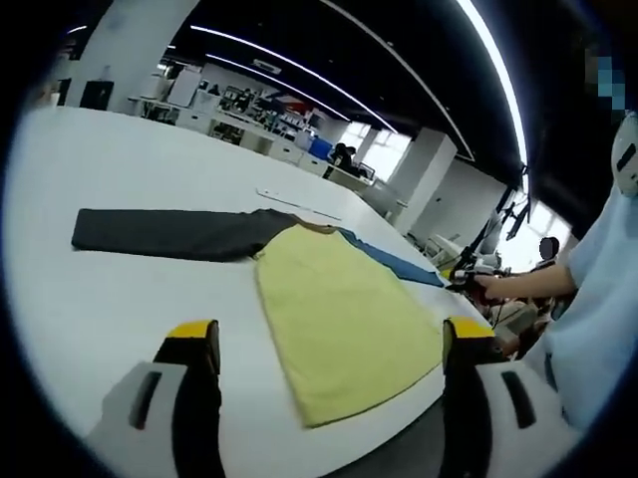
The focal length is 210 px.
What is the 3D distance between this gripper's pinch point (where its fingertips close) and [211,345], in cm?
7.1

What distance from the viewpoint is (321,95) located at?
17.118 ft

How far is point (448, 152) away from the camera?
3.878m

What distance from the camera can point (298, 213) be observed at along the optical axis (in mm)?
557

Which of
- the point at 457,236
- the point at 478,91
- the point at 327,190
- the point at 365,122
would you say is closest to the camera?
the point at 327,190

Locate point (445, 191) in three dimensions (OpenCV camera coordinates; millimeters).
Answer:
(2860, -1048, 4560)

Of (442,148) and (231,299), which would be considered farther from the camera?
(442,148)

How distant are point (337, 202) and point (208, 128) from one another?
1.765 m

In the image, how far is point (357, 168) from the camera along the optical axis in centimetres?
300.1

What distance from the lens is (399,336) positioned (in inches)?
11.98

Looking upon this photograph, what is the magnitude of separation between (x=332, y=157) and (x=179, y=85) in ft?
7.056

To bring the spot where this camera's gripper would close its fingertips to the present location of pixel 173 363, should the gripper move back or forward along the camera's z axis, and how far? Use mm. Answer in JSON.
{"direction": "back", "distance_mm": 72}

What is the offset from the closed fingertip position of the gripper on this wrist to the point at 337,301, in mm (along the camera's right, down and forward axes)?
(15, 53, 190)

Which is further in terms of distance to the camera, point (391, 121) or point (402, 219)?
point (391, 121)

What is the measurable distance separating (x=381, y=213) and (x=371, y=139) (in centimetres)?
373.6

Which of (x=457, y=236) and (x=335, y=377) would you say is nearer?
(x=335, y=377)

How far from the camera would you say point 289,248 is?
1.218 feet

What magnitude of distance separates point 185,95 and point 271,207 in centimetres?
204.3

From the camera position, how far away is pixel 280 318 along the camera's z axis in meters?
0.231

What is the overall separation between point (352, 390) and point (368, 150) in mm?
6257

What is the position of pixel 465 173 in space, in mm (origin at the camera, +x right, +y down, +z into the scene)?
(3313, -1473, 4204)

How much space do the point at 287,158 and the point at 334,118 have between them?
4473mm

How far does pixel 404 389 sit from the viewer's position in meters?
0.204

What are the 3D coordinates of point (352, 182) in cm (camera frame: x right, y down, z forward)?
(33.8, -75.0, 299.6)

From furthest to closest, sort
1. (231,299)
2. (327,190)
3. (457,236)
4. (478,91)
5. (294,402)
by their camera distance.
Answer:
1. (457,236)
2. (478,91)
3. (327,190)
4. (231,299)
5. (294,402)

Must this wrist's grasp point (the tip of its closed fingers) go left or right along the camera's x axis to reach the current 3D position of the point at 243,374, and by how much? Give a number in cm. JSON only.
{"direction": "left", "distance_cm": 7.4}

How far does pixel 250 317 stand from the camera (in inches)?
8.30
